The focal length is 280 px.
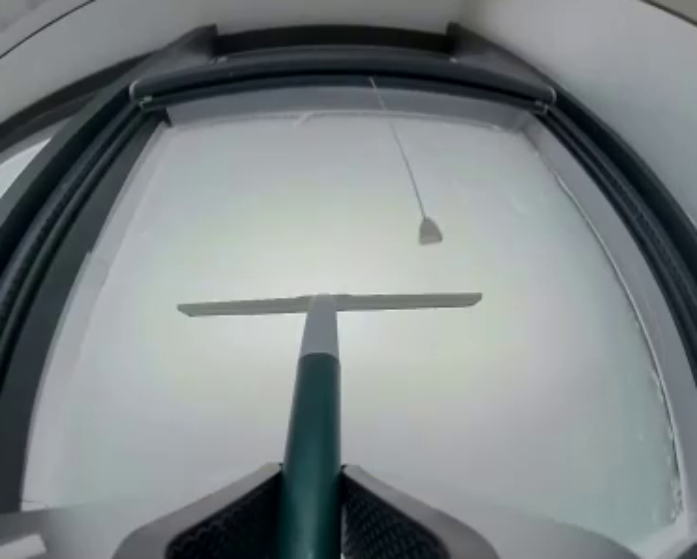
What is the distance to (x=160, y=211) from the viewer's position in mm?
354

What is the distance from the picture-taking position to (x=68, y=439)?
0.166m

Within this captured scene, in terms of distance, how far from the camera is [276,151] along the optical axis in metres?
0.446

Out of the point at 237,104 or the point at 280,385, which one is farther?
the point at 237,104

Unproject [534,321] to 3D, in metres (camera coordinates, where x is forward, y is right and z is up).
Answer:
(0.286, 0.205, -0.039)

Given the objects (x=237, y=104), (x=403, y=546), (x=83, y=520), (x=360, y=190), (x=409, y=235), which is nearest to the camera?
(x=403, y=546)

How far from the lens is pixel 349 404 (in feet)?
0.722

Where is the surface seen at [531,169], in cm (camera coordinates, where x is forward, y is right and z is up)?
(47.8, 33.0, 20.8)

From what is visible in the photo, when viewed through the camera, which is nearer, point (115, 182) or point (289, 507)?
point (289, 507)

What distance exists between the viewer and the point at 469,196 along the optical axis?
15.84 inches

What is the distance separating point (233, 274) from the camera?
11.56 inches

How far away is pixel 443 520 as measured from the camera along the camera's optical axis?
2.13 inches

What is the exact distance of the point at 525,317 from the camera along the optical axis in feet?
0.942

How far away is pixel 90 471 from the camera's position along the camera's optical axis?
15.5 cm

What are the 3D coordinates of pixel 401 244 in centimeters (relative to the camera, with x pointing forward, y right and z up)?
(33.3, 6.2, 4.1)

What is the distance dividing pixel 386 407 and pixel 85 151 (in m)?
0.535

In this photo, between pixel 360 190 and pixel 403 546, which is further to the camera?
pixel 360 190

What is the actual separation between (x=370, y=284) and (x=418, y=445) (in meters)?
0.162

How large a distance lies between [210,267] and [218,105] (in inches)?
15.15

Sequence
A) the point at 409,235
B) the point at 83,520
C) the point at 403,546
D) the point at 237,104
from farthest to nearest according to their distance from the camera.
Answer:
1. the point at 237,104
2. the point at 409,235
3. the point at 83,520
4. the point at 403,546

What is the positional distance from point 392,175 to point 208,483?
1.415 feet

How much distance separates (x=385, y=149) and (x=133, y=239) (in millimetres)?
398

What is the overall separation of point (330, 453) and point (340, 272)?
0.224 metres
